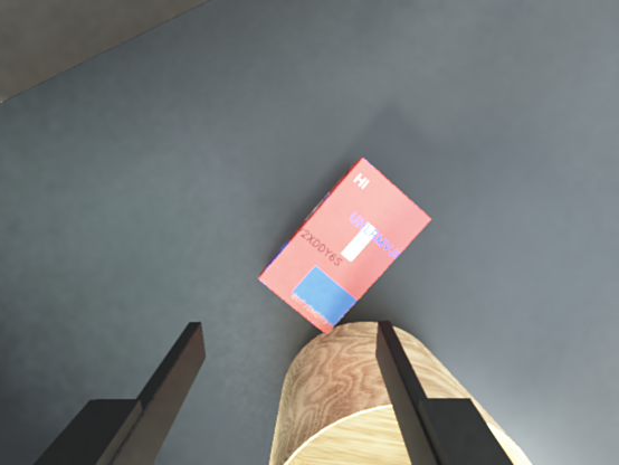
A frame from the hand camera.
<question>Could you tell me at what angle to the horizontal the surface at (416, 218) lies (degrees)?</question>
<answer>0 degrees.</answer>
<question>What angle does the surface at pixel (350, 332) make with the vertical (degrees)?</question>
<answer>3 degrees.</answer>
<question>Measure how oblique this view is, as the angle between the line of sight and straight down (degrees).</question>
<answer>8 degrees.</answer>
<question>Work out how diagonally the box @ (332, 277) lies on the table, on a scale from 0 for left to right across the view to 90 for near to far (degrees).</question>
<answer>49 degrees.</answer>
